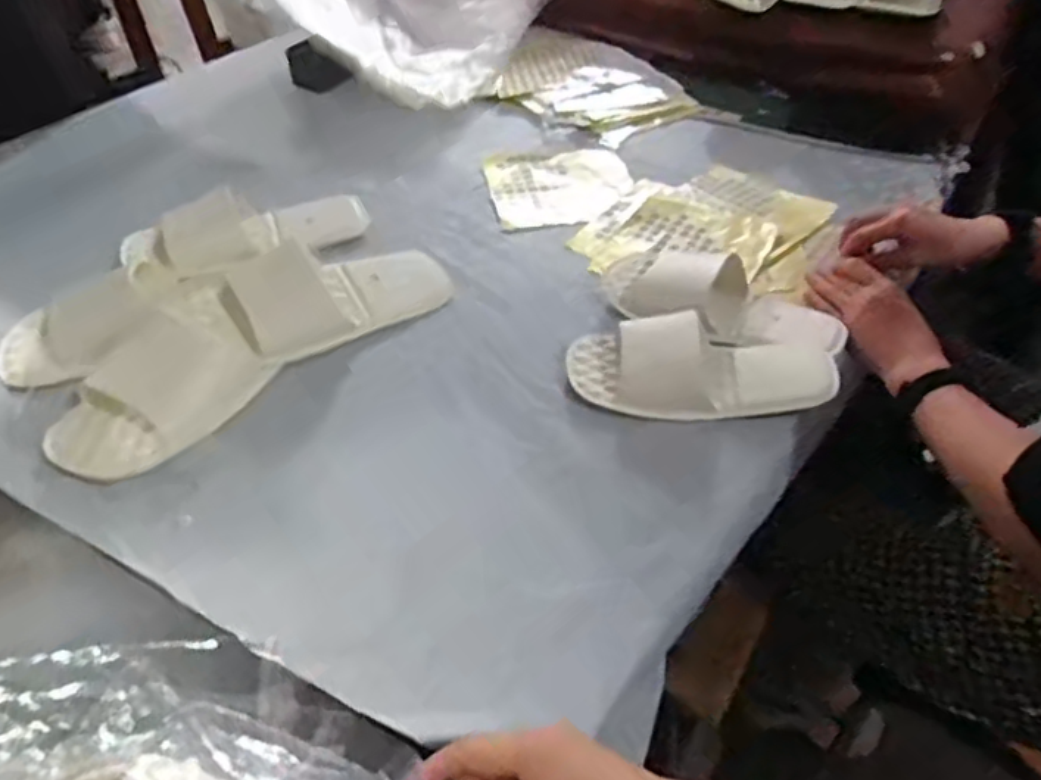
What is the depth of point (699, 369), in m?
0.738
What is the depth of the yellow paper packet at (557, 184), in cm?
101.2
